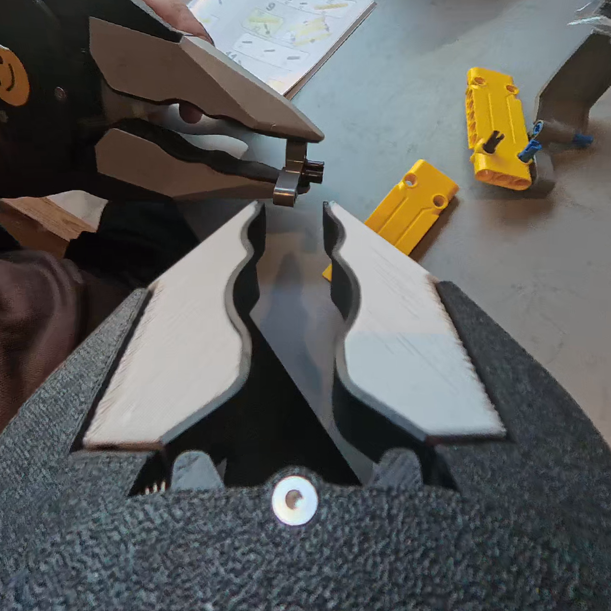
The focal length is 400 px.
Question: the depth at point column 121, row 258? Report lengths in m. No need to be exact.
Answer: 0.36 m

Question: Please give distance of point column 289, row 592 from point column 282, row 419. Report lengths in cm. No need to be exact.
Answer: 13 cm

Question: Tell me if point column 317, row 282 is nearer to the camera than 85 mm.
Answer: No

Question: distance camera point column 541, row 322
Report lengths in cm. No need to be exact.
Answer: 16 cm

